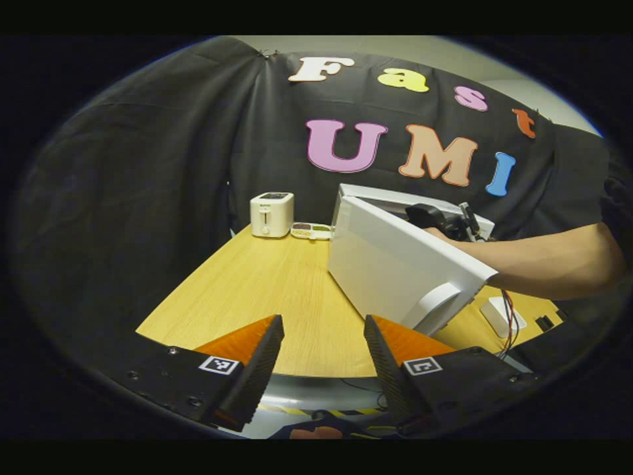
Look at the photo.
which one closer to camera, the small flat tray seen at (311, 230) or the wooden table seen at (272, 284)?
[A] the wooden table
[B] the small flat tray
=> [A]
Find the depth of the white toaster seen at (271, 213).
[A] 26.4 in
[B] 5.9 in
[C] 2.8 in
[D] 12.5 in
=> [A]
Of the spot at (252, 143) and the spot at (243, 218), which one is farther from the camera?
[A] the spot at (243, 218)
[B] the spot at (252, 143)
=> [A]
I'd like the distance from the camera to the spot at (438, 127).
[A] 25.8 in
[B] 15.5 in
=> [A]
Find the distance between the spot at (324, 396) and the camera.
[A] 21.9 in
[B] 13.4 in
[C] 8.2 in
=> [C]
